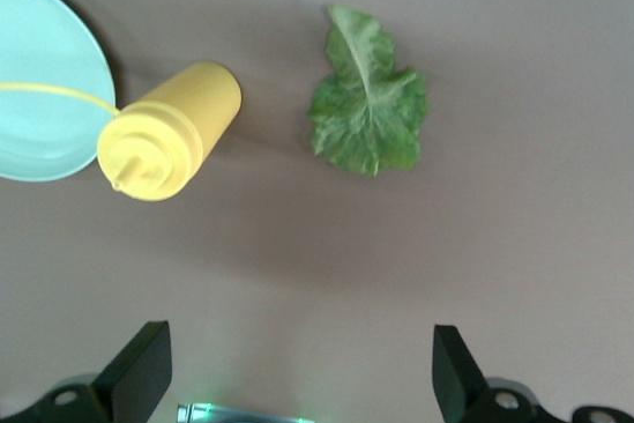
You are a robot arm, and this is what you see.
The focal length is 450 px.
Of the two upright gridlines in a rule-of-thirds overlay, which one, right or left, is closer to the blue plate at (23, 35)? left
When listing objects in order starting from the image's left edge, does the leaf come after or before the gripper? after
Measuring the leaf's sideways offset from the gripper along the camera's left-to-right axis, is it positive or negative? positive
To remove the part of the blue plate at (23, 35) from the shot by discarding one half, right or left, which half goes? left
